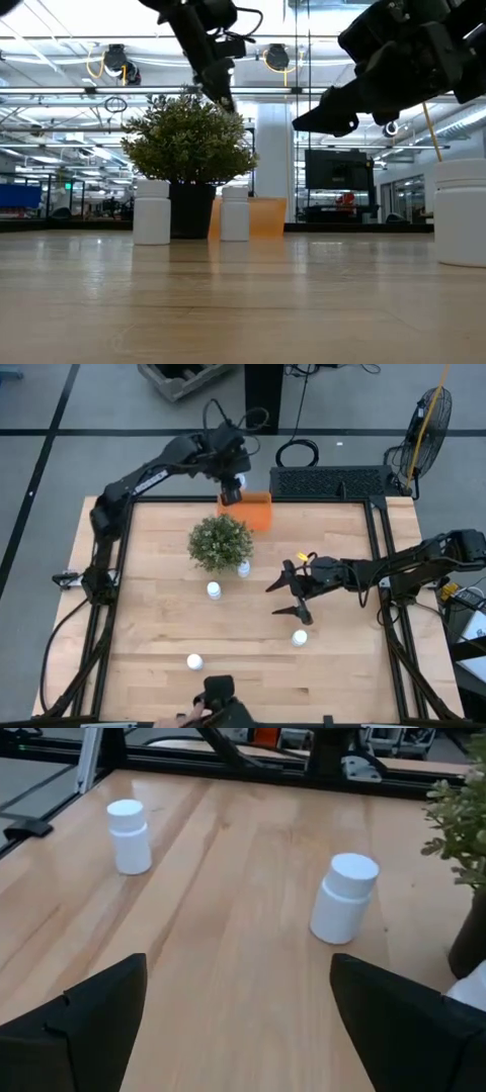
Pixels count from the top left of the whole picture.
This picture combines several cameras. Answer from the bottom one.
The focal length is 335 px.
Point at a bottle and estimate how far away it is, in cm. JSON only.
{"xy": [344, 899], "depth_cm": 25.6}
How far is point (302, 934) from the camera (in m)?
0.297
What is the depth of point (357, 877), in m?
0.243
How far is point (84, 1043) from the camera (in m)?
0.066
